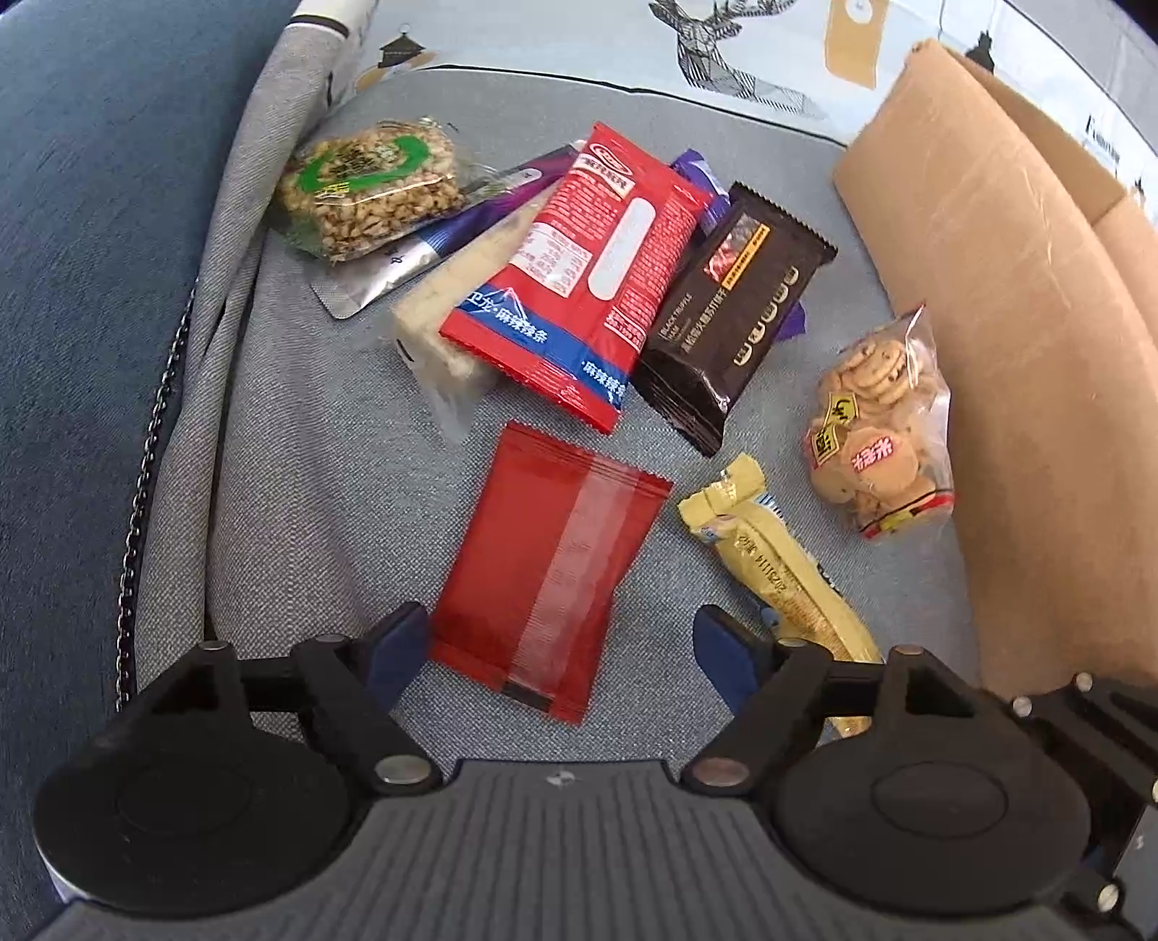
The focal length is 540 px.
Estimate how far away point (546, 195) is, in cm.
19.8
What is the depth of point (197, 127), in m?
0.121
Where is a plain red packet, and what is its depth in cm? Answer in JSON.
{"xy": [551, 565], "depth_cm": 15.7}
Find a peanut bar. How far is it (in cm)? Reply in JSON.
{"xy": [370, 189], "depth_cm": 17.8}
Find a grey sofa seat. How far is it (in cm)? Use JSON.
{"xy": [305, 464], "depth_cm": 16.1}
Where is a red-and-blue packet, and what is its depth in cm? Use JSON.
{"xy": [580, 290], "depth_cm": 17.5}
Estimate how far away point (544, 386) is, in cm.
16.9
